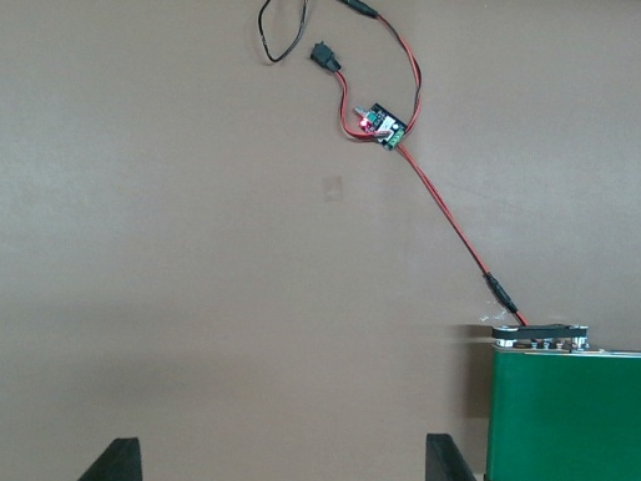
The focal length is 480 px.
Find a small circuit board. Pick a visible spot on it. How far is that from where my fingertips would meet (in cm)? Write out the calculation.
Where the fingertips would meet: pixel (286, 447), depth ≈ 16.4 cm
Small circuit board: pixel (378, 121), depth ≈ 57.1 cm
Forward = object depth − fingertip depth = 57.1 − 16.4 = 40.7 cm
Right of the fingertips ≈ 8.3 cm
Down from the fingertips ≈ -23.2 cm
Straight-line distance = √(forward² + right² + down²) = √(40.7² + 8.3² + (-23.2)²) = 47.6 cm
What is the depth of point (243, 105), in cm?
57.6
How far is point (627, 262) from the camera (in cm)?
60.1
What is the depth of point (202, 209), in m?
0.581
